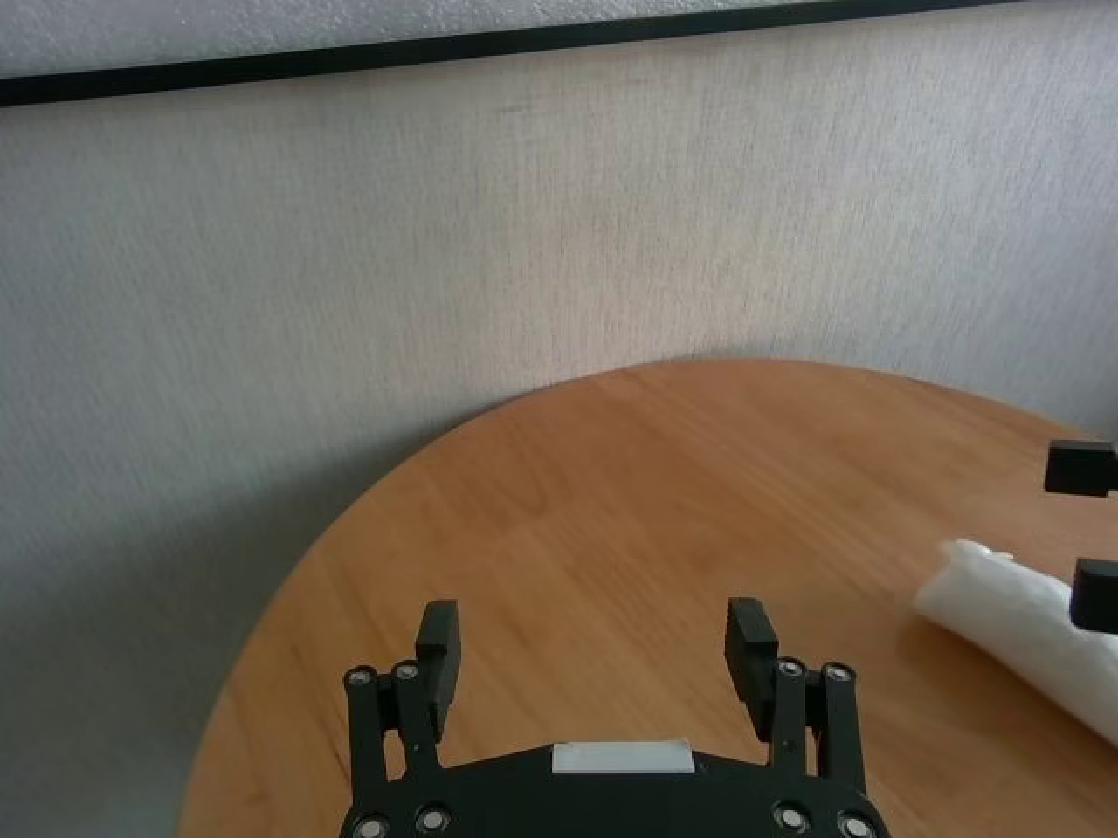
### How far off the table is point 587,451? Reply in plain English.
It's 0.0 cm up.

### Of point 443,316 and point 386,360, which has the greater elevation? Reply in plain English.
It's point 443,316.

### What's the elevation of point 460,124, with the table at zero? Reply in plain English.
It's 19.9 cm up.

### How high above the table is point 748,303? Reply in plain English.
It's 3.4 cm up.

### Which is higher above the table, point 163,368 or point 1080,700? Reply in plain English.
Point 163,368 is higher.

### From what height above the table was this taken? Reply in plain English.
It's 30.8 cm up.

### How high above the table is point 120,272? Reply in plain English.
Its height is 14.5 cm.

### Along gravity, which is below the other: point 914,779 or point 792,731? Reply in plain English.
It's point 914,779.

